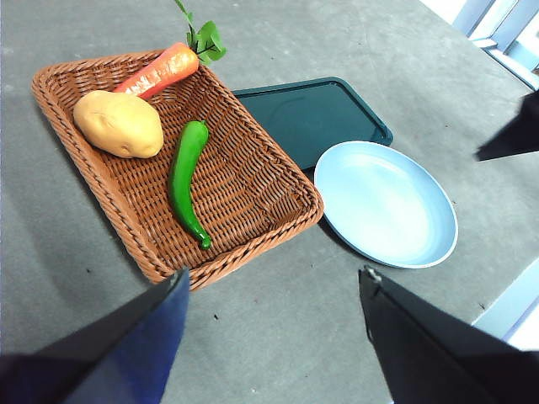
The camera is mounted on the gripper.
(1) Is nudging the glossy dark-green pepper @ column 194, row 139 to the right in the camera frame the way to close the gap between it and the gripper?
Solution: yes
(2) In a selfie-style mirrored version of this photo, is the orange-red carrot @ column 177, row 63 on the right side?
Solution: yes
